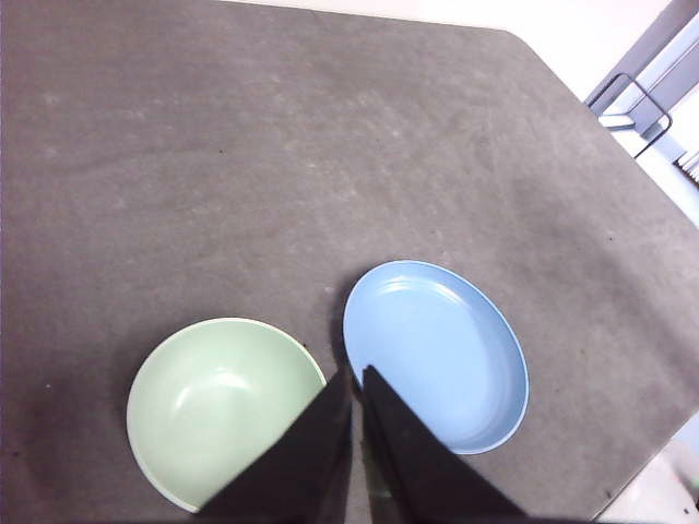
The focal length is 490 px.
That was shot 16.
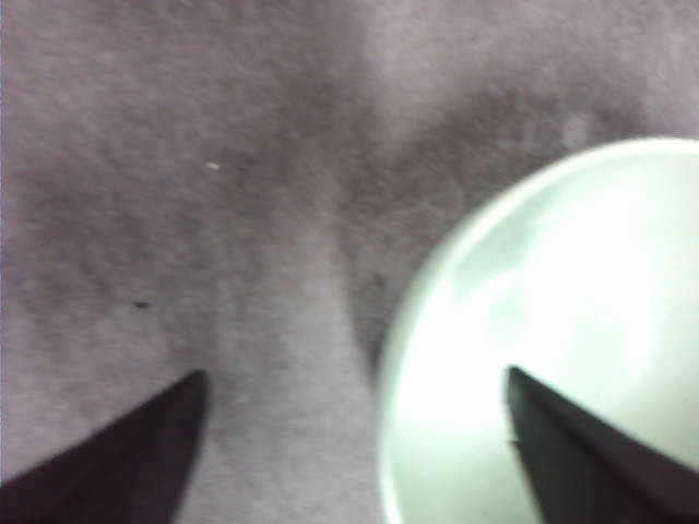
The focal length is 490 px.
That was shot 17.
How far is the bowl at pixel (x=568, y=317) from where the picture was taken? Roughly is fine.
17 centimeters
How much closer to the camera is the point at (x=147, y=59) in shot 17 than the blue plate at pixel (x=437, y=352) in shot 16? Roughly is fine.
35 centimeters
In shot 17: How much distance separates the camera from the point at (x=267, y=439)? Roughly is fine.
16 centimeters
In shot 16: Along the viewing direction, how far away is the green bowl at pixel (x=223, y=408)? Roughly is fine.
39 centimeters
